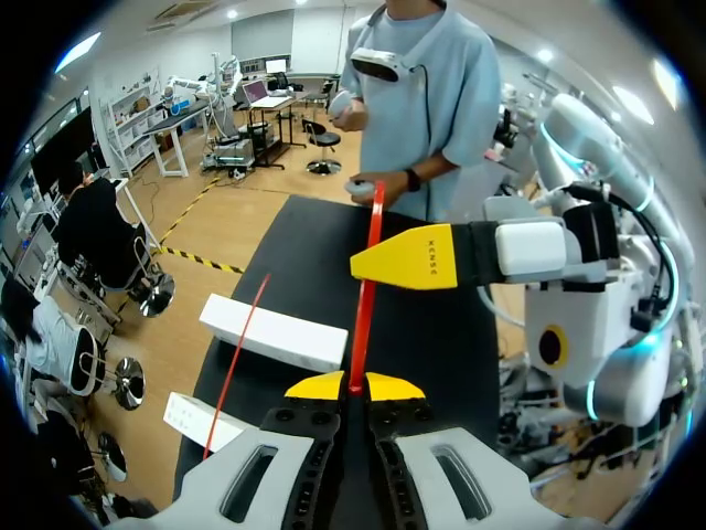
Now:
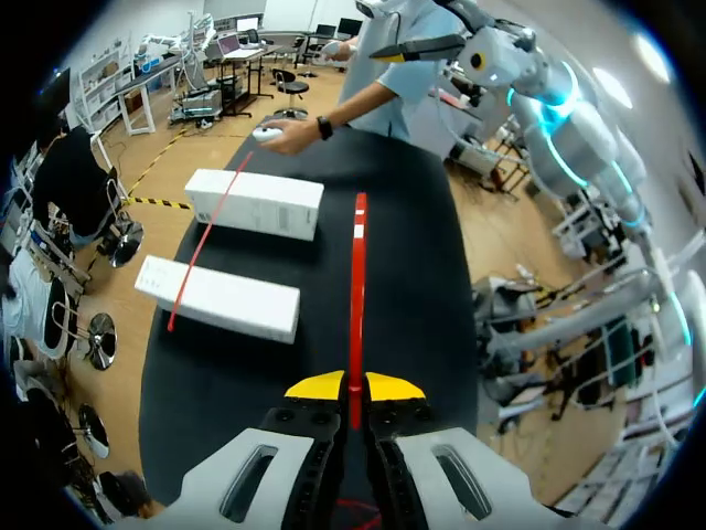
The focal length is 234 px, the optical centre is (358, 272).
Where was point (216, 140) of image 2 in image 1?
[249, 194]
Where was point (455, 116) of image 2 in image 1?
[491, 168]
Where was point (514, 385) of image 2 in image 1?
[540, 462]
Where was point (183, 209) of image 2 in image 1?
[215, 268]
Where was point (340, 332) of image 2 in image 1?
[360, 466]
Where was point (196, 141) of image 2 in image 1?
[229, 193]
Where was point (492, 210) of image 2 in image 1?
hidden
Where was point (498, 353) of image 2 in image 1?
[527, 428]
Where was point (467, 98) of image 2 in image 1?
[501, 147]
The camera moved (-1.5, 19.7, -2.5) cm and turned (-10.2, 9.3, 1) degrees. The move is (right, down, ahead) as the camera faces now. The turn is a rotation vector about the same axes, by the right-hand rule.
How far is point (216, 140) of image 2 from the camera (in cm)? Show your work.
Same point in image 1: (249, 194)
Lens distortion: too large to triangulate
Depth by eye ≈ 164.6 cm
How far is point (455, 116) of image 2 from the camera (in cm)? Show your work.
Same point in image 1: (491, 168)
Lens distortion: too large to triangulate
Depth by eye ≈ 137.1 cm
